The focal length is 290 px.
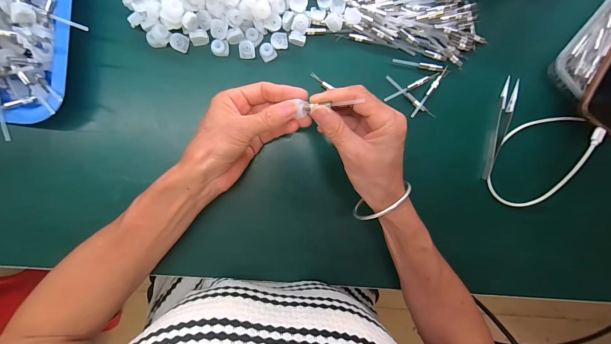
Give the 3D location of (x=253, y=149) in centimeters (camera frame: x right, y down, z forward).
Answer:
(-5.6, -2.4, 30.5)

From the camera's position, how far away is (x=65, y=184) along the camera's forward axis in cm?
30.8

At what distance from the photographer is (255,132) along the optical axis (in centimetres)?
25.8

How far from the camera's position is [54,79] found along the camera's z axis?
10.76 inches

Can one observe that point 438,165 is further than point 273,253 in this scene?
Yes

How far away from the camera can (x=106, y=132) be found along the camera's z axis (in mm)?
308

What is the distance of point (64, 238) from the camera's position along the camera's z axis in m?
0.312

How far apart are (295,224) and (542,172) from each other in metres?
0.326

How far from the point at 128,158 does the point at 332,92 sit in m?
0.232

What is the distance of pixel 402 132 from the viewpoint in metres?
0.246

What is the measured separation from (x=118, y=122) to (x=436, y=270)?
364mm

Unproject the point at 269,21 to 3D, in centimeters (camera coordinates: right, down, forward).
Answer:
(-3.9, -15.9, 30.5)

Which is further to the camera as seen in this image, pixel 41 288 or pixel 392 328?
pixel 392 328

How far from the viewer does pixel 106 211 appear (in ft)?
1.037

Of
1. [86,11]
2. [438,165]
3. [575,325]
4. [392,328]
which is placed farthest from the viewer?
[575,325]

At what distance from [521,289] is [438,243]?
0.115 metres

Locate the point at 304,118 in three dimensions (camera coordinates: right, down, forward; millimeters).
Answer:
(-1, -52, 280)

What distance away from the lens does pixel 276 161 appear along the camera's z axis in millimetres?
329

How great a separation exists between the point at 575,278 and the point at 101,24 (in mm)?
708

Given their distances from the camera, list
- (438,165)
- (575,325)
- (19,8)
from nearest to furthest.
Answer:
(19,8) → (438,165) → (575,325)

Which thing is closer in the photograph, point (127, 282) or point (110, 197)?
point (127, 282)

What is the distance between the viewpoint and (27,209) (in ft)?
0.997

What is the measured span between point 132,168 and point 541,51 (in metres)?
0.511
